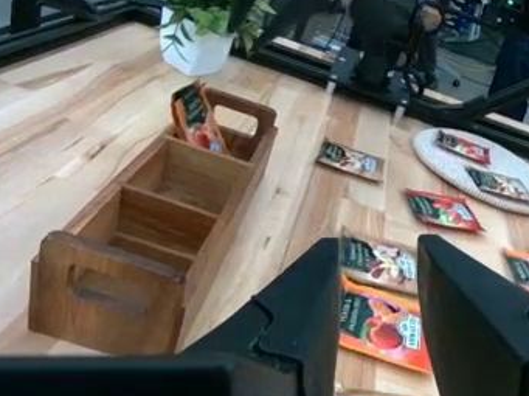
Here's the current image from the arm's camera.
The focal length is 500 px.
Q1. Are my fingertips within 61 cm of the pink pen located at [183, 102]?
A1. I don't see the pink pen anywhere in the frame.

